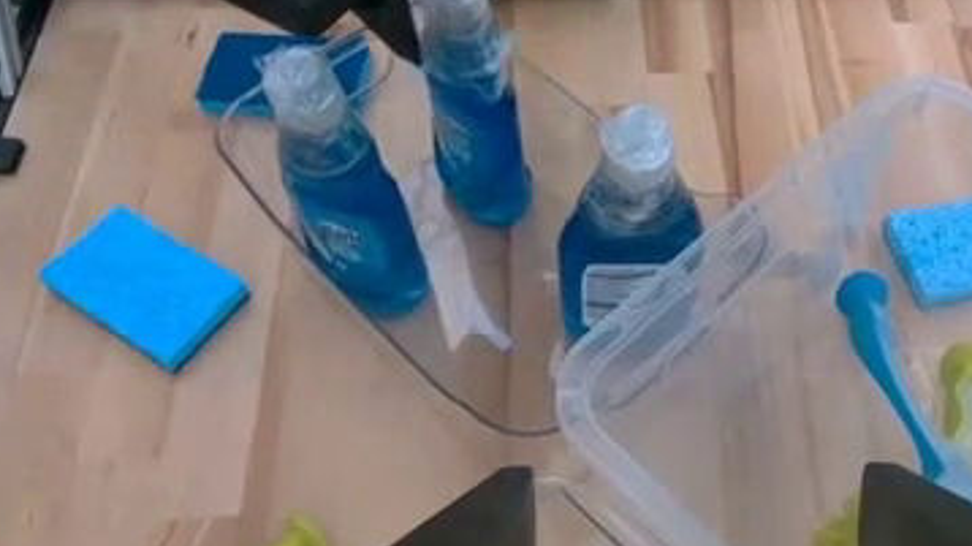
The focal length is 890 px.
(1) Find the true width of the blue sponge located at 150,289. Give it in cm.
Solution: Roughly 6.3 centimeters.
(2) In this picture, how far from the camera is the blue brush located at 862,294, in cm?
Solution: Roughly 50.3 centimeters.
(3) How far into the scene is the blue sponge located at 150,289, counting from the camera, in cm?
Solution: Roughly 50.4 centimeters.
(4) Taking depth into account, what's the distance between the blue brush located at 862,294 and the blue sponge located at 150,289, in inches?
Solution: Roughly 16.0 inches.
